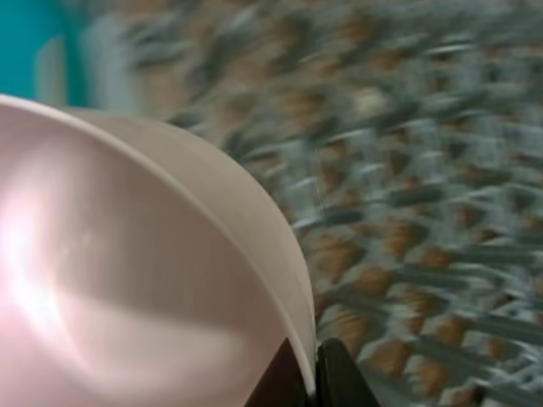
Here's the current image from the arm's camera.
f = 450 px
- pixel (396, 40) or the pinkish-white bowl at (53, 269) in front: pinkish-white bowl at (53, 269)
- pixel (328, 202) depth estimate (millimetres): 295
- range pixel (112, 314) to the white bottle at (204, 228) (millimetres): not in view
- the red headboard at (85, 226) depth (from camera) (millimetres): red headboard not visible
